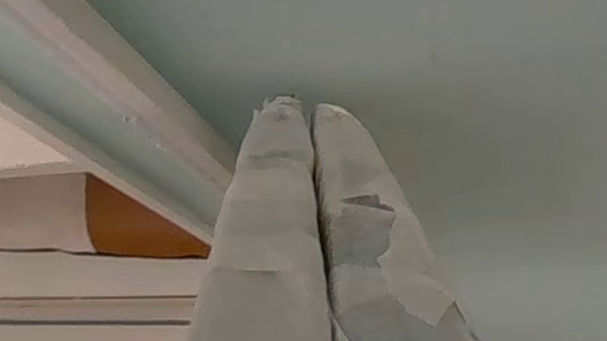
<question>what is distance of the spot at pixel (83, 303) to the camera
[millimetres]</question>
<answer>929 millimetres</answer>
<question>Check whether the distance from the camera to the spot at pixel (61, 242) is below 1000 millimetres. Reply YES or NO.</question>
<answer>YES</answer>
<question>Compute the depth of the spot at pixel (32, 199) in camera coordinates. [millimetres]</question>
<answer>848 millimetres</answer>
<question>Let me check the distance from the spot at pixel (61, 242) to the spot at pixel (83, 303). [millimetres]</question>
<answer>119 millimetres</answer>
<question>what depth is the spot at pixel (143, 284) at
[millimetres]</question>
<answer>914 millimetres</answer>
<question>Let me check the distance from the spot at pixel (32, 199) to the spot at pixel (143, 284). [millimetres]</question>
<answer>174 millimetres</answer>
